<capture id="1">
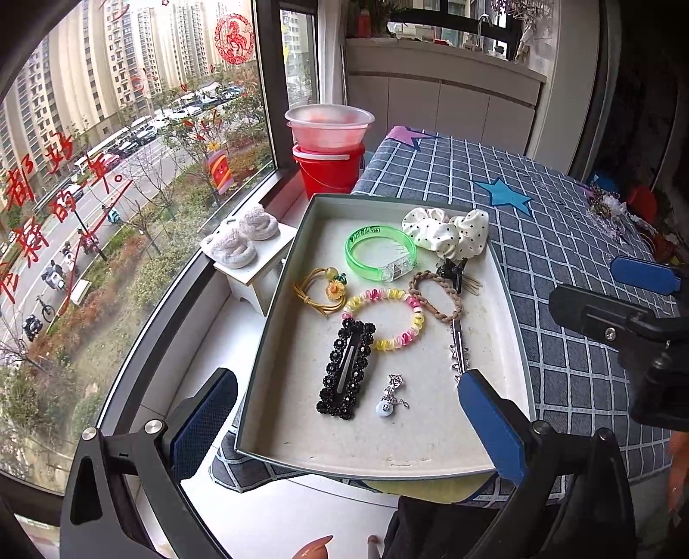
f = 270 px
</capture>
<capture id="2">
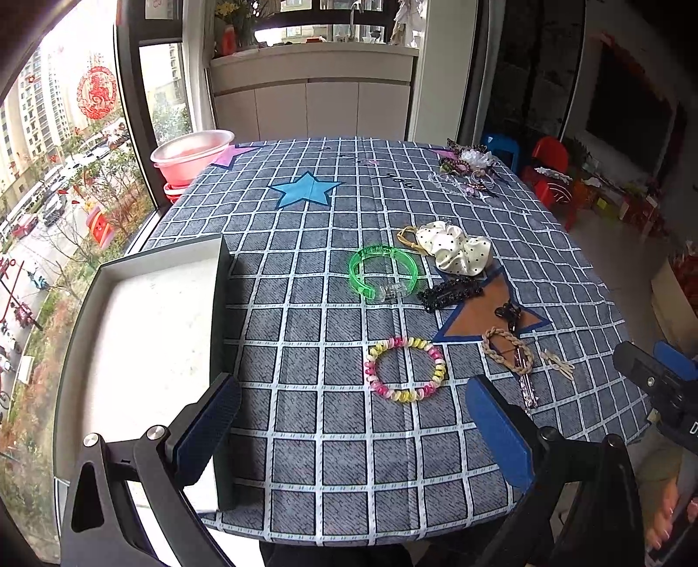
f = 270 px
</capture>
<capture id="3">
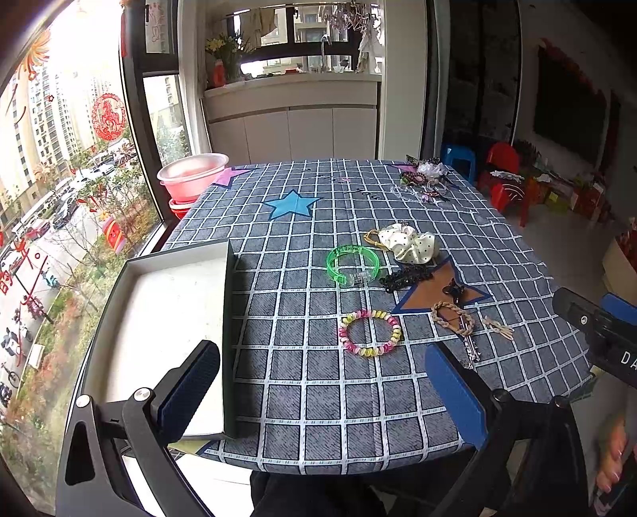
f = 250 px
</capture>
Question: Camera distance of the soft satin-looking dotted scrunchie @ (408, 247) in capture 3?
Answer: Looks like 338 millimetres.

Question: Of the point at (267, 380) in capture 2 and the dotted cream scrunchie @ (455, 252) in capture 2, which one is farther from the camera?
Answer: The dotted cream scrunchie @ (455, 252) in capture 2, I'd say.

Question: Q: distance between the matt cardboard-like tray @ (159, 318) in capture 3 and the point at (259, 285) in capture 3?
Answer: I get 156 millimetres.

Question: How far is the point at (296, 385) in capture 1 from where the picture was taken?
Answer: Somewhere near 201 millimetres.

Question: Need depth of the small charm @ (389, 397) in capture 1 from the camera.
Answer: Around 191 millimetres.

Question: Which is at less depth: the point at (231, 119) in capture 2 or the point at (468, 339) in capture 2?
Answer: Should be the point at (468, 339) in capture 2.

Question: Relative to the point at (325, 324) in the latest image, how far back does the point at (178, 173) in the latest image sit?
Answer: It's 862 millimetres deeper.

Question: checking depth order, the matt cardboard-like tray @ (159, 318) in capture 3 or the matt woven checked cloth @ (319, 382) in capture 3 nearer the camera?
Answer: The matt woven checked cloth, by the look of it.

